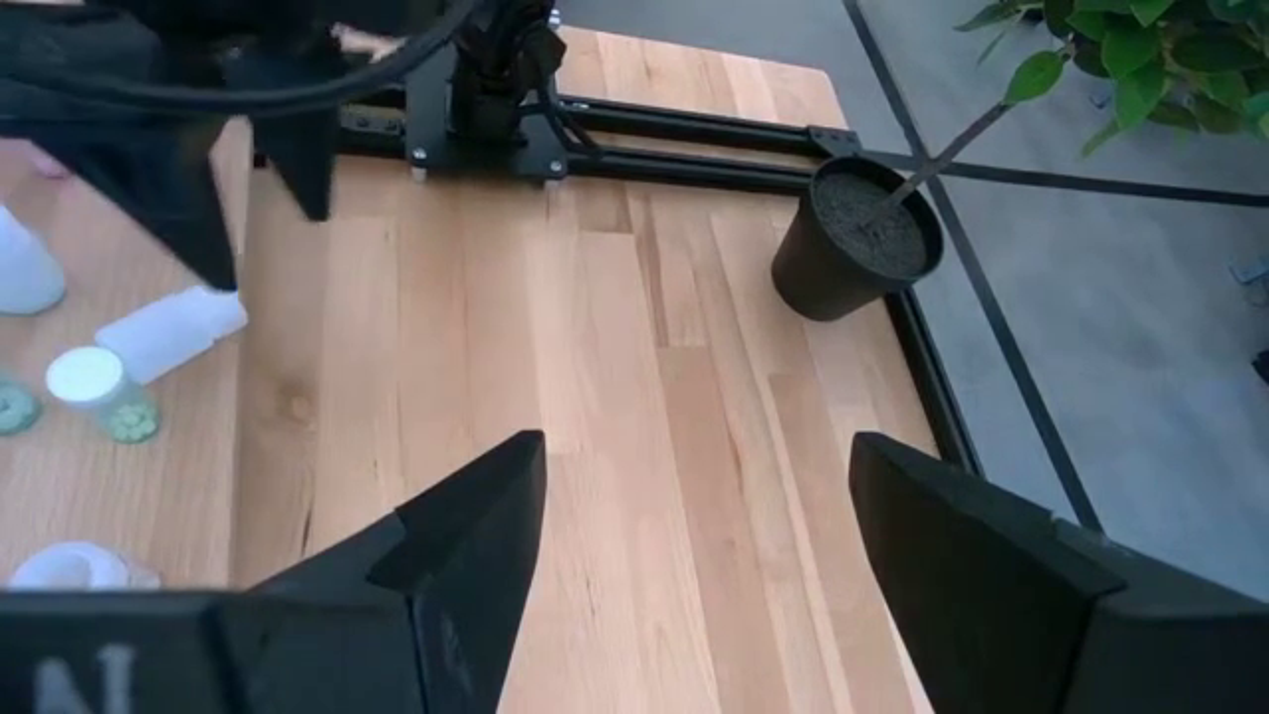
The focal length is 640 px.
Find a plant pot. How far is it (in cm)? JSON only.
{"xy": [839, 266], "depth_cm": 49.2}
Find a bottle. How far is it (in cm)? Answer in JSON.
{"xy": [86, 377], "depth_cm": 27.5}
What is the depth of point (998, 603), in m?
0.068
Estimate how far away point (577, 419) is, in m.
0.458
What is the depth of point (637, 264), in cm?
54.0
